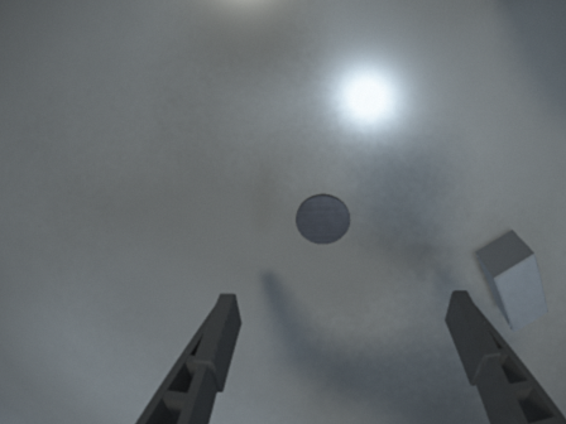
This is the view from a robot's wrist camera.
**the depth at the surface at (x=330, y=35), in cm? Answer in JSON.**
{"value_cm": 10.1}

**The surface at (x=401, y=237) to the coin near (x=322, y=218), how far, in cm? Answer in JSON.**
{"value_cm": 3.4}

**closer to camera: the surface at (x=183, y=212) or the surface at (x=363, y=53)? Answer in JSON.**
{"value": "surface at (x=363, y=53)"}

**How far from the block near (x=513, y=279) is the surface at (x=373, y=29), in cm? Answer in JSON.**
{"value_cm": 10.9}

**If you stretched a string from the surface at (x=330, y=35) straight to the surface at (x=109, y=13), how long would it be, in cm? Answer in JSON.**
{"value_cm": 8.6}

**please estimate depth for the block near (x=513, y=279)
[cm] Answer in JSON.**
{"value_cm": 10.8}

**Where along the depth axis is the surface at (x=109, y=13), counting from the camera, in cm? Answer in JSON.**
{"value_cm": 10.3}

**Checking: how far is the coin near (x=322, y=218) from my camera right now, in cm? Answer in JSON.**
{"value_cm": 12.8}

